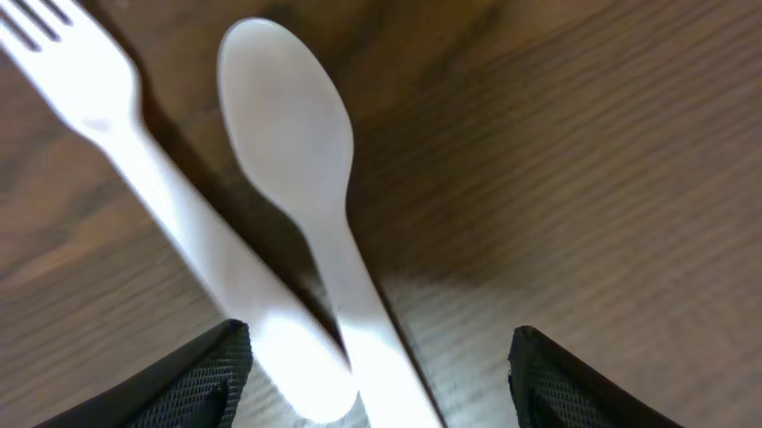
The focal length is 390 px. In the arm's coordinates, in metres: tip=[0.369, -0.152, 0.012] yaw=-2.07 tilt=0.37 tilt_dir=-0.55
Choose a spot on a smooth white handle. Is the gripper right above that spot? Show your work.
Smooth white handle: at (298, 354)
Where the gripper would land: (375, 321)
Gap right in the picture ≈ -0.024 m
Gap up in the picture ≈ -0.011 m
Picture right, in the arm's axes = (cos(yaw), sin(yaw)) = (cos(-2.07), sin(-2.07)) = (-0.479, -0.878)
Picture up, in the arm's axes = (-sin(yaw), cos(yaw)) = (0.878, -0.479)
Move = gap right · picture right + gap up · picture up = -0.024 · (-0.479, -0.878) + (-0.011) · (0.878, -0.479) = (0.002, 0.026) m
Target = tip + move = (0.369, -0.152) + (0.002, 0.026) = (0.371, -0.126) m
Length of the move = √(0.002² + 0.026²) = 0.026 m
Lined up (within 0.02 m)? 0.026 ≥ 0.02, so no
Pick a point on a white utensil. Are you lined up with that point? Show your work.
White utensil: at (287, 119)
Where the gripper would land: (375, 321)
Gap right in the picture ≈ -0.026 m
Gap up in the picture ≈ 0.061 m
Picture right, in the arm's axes = (cos(yaw), sin(yaw)) = (cos(-2.07), sin(-2.07)) = (-0.479, -0.878)
Picture up, in the arm's axes = (-sin(yaw), cos(yaw)) = (0.878, -0.479)
Move = gap right · picture right + gap up · picture up = -0.026 · (-0.479, -0.878) + 0.061 · (0.878, -0.479) = (0.066, -0.006) m
Target = tip + move = (0.369, -0.152) + (0.066, -0.006) = (0.435, -0.158) m
Length of the move = √(0.066² + (-0.006)²) = 0.066 m
Lined up (within 0.02 m)? 0.066 ≥ 0.02, so no
